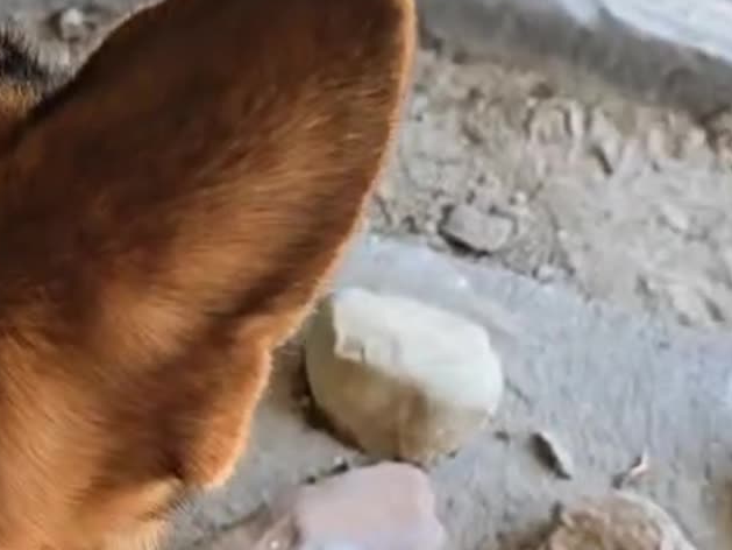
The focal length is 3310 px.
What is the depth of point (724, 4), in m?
1.552
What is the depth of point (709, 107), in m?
1.506
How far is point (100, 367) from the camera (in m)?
0.792
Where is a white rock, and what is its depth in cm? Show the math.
Position in the image: (400, 374)
Opposite edges: (307, 333), (492, 415)
Size in the image = √((492 − 307)² + (415 − 333)²) = 202 px
Physical size ≈ 8.0 cm
Distance from the camera = focal length × physical size ÷ size in the image = 3310 × 8.0 ÷ 202 = 131.1 cm
